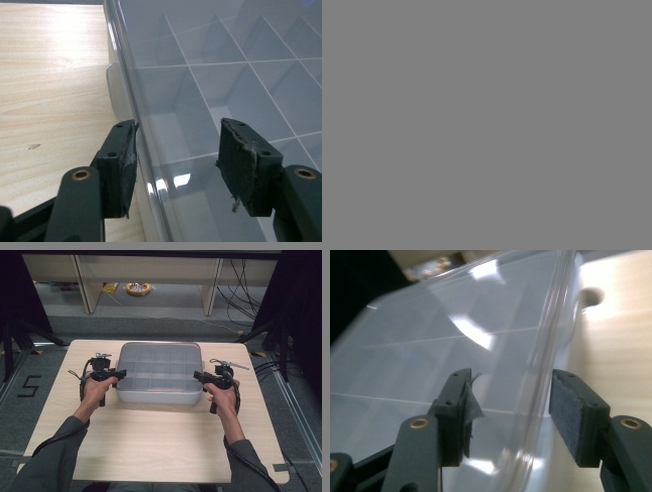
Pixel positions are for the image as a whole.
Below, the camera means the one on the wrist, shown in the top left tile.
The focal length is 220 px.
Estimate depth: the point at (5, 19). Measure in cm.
Around 24.5 centimetres.
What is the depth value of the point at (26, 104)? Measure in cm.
Around 19.6 centimetres.
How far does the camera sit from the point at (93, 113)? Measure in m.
Around 0.206 metres.
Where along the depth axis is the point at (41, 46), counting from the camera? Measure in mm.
Around 235 millimetres.
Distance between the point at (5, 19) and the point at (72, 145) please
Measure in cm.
Around 17.8 centimetres.
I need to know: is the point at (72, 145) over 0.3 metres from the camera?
No.
